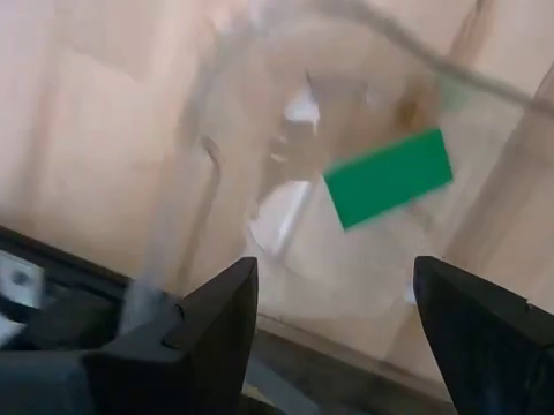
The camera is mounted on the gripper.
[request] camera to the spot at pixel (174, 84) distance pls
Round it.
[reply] 20 centimetres, roughly.
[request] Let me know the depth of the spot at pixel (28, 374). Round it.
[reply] About 4 centimetres.
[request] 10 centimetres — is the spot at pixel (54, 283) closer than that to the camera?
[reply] no
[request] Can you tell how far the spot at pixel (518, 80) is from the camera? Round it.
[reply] It's 18 centimetres away.
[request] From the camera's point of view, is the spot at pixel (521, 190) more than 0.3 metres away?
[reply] no
